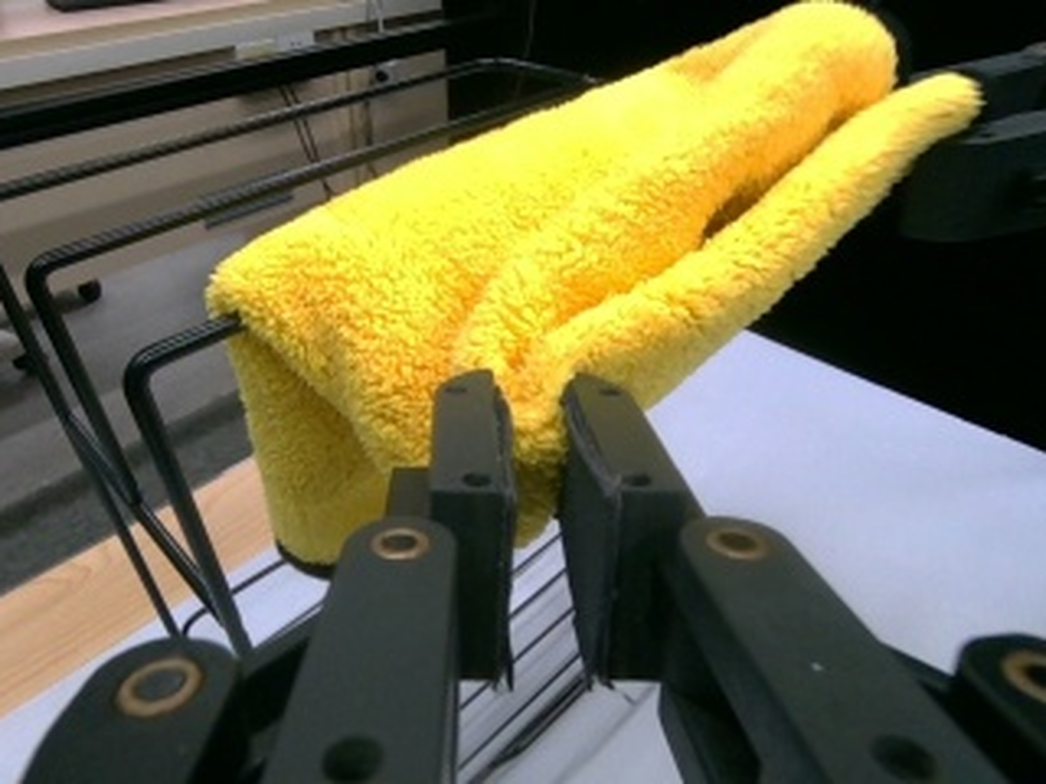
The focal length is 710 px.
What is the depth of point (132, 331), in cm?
176.1
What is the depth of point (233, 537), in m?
0.451
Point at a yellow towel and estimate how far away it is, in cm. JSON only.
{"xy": [576, 246], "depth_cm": 12.6}
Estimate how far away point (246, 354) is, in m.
0.121
